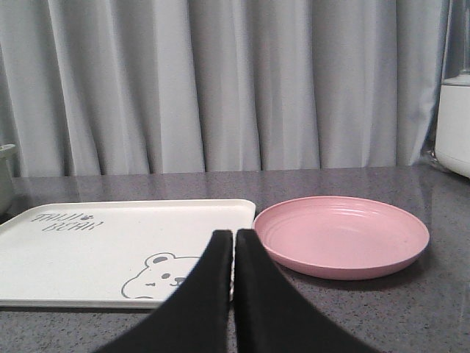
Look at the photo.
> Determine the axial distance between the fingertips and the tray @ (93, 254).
29.5 centimetres.
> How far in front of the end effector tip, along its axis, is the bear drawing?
23.8 centimetres.
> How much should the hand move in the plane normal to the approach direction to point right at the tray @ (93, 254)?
17.6 centimetres left, 20.3 centimetres down.
